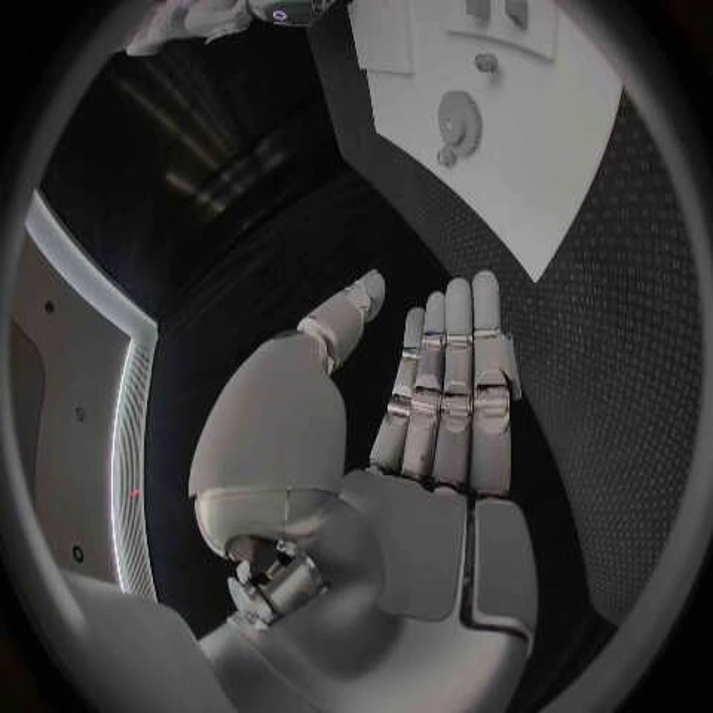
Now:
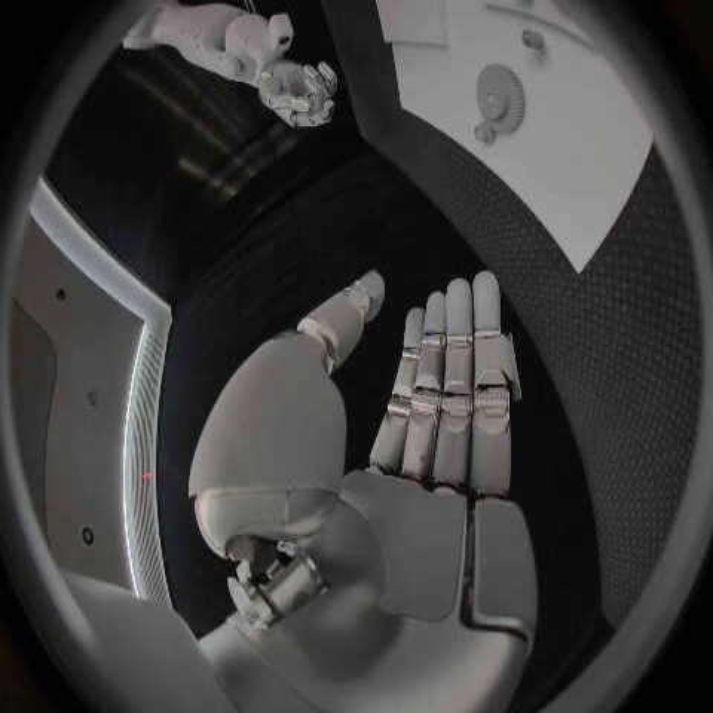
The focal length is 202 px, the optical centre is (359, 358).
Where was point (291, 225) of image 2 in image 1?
[277, 241]
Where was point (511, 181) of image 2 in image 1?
[471, 200]
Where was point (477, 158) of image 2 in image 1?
[441, 180]
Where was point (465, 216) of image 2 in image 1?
[434, 233]
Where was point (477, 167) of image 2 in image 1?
[442, 187]
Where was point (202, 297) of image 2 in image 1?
[189, 312]
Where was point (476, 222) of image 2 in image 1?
[443, 239]
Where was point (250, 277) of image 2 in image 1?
[236, 292]
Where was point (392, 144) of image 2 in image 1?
[369, 165]
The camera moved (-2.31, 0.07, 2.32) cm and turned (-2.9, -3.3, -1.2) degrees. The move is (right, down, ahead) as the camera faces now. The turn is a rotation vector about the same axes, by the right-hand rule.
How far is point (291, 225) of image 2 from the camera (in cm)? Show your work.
In image 1: (277, 241)
Lens distortion: too large to triangulate
Estimated depth ~ 116.3 cm
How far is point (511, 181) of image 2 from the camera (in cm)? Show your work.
In image 1: (471, 200)
Lens distortion: too large to triangulate
Estimated depth ~ 16.3 cm
